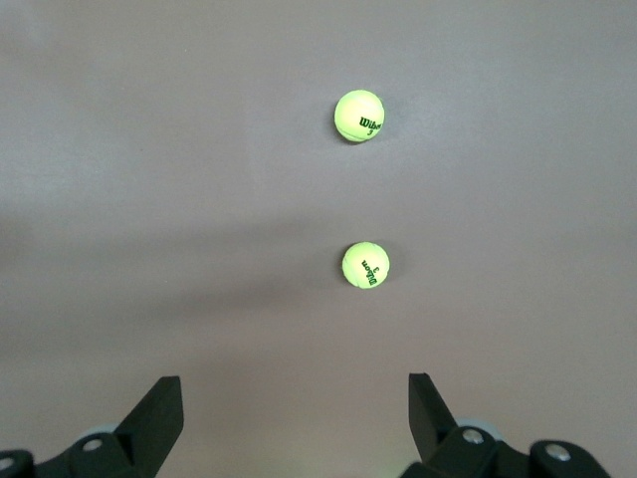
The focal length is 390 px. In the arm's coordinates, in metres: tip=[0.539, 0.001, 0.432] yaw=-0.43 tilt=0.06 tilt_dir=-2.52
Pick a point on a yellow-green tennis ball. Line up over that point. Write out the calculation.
Yellow-green tennis ball: at (359, 114)
Where the gripper would land: (320, 231)
Error right in the picture ≈ 0.055 m
Error up in the picture ≈ 0.163 m
Picture right, in the arm's axes = (cos(yaw), sin(yaw)) = (cos(-0.43), sin(-0.43)) = (0.909, -0.417)
Picture up, in the arm's axes = (-sin(yaw), cos(yaw)) = (0.417, 0.909)
Move = error right · picture right + error up · picture up = 0.055 · (0.909, -0.417) + 0.163 · (0.417, 0.909) = (0.118, 0.125) m
Goal = tip + move = (0.539, 0.001) + (0.118, 0.125) = (0.657, 0.126) m
Distance to move = √(0.118² + 0.125²) = 0.172 m
Lined up before moving (within 0.02 m)? 0.172 ≥ 0.02, so no
